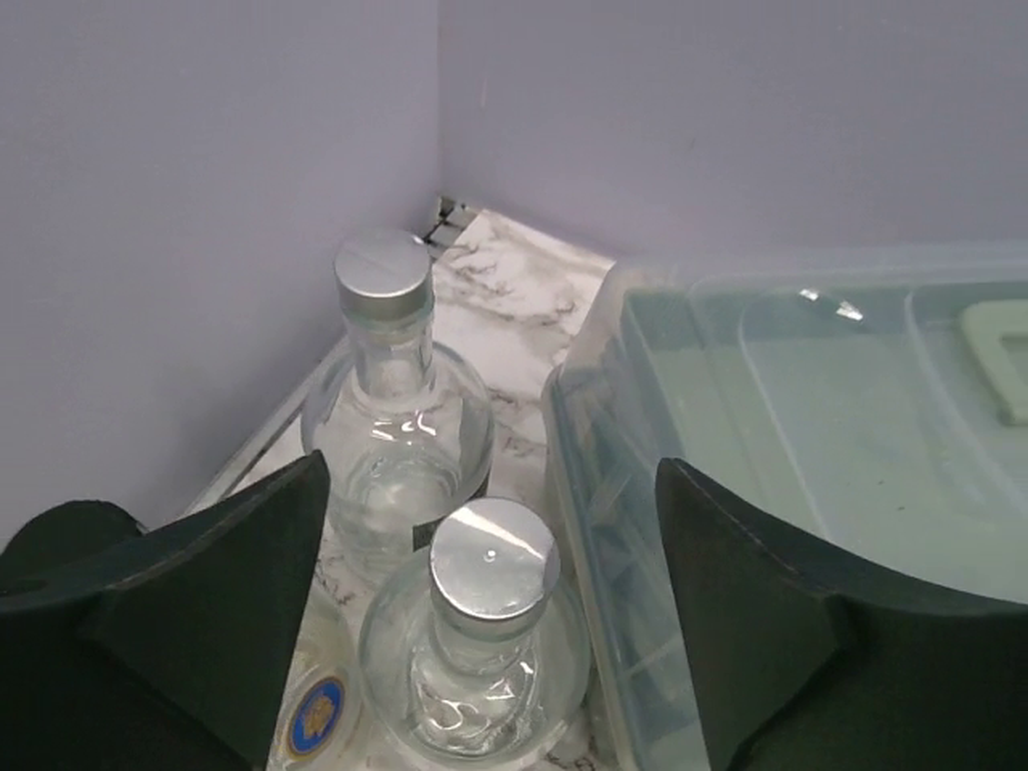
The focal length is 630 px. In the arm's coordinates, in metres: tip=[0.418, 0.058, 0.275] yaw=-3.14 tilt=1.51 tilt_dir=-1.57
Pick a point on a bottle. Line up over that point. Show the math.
Bottle: pixel (473, 649)
Where the gripper would land: (484, 509)
Error right in the image ≈ 0.000 m
Error up in the image ≈ -0.028 m
Image right, in the arm's axes = (cos(yaw), sin(yaw)) = (cos(-3.14), sin(-3.14)) = (-1.000, -0.002)
Image up, in the arm's axes = (-sin(yaw), cos(yaw)) = (0.002, -1.000)
Move = error right × image right + error up × image up = 0.000 × (-1.000, -0.002) + (-0.028) × (0.002, -1.000) = (0.000, 0.028) m
Target = tip + move = (0.418, 0.058) + (0.000, 0.028) = (0.418, 0.086) m
Distance to move = √(0.000² + 0.028²) = 0.028 m
Lined up before the move (within 0.02 m)? 0.028 ≥ 0.02, so no
